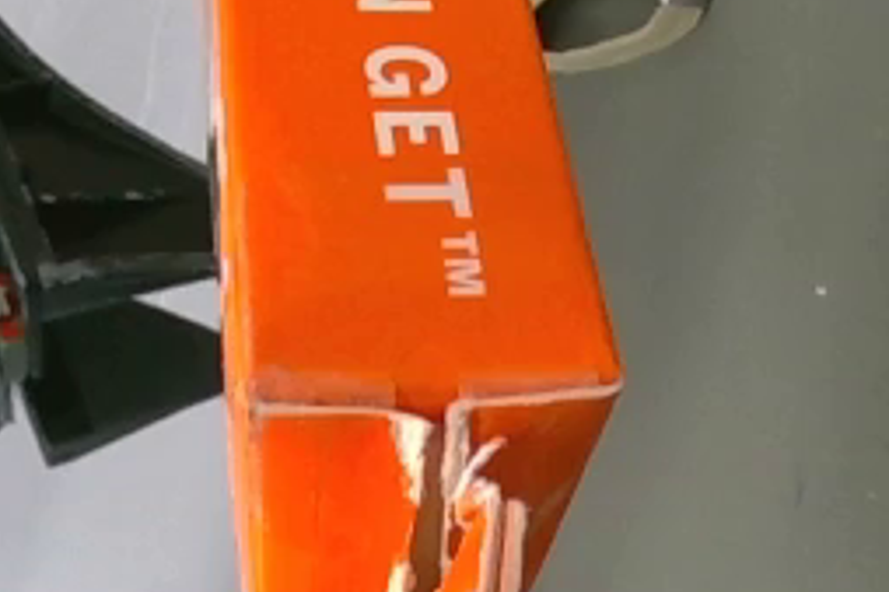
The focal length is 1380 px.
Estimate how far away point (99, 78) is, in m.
0.699
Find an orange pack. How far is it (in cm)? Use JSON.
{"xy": [421, 362], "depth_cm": 9.0}
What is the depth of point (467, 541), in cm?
8.8
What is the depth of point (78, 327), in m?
0.457
